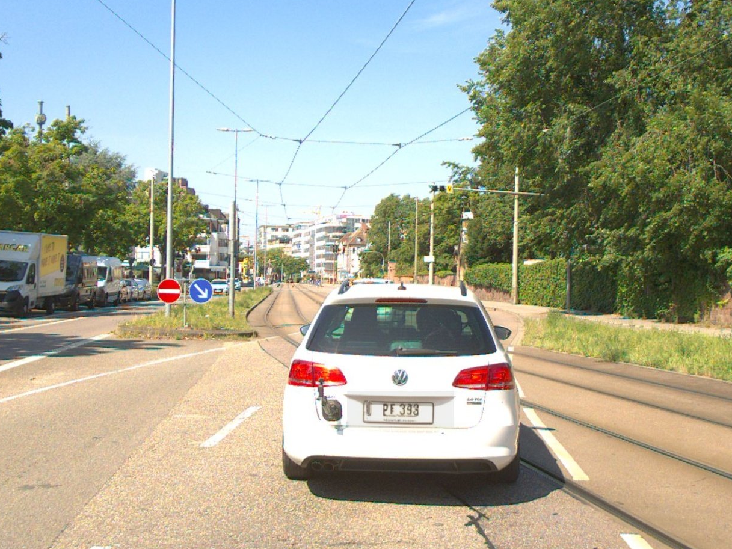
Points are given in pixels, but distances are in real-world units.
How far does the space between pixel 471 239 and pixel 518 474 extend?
6754cm

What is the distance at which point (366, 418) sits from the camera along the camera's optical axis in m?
6.08

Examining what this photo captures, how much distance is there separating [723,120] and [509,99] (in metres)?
9.56

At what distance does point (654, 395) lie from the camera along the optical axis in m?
13.1

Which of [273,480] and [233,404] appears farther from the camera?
[233,404]

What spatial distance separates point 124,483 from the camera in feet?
22.6

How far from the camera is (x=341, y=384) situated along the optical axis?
6286 mm

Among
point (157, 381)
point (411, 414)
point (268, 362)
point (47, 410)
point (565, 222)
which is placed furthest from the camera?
point (565, 222)

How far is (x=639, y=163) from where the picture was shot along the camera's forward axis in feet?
105

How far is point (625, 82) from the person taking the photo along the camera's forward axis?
35.5 m

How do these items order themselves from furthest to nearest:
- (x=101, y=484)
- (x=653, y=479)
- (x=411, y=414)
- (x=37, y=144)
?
(x=37, y=144), (x=653, y=479), (x=101, y=484), (x=411, y=414)

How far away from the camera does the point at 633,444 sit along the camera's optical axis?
347 inches

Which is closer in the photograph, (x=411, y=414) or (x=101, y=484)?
(x=411, y=414)

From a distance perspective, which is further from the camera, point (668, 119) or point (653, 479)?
point (668, 119)

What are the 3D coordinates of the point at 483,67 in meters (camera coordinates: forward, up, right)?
(39.77, 8.08, 4.84)

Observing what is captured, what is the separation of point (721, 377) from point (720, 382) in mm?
552

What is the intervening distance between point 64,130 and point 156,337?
3182 centimetres

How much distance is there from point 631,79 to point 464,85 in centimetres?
864

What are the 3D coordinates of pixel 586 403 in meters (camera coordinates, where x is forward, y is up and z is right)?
(12.00, -1.52, 2.73)

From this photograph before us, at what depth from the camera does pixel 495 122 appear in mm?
41471

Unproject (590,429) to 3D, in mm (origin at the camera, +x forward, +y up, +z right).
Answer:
(9713, -1476, 2242)

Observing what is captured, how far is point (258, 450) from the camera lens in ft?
28.0

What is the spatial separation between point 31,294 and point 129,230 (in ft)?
114
